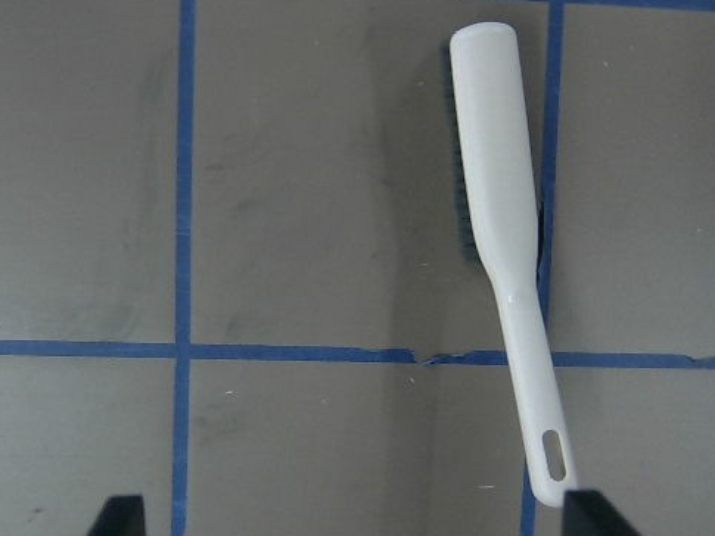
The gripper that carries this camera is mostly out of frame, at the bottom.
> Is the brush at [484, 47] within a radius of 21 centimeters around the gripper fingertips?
No.
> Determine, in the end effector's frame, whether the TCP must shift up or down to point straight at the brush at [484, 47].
Up.
